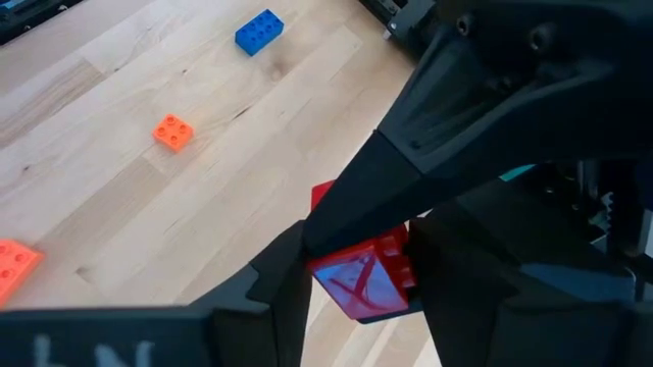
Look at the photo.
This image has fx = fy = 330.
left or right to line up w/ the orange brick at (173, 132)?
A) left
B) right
A)
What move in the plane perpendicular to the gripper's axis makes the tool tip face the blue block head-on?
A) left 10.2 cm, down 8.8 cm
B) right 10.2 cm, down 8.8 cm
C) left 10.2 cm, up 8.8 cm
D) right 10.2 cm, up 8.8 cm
C)
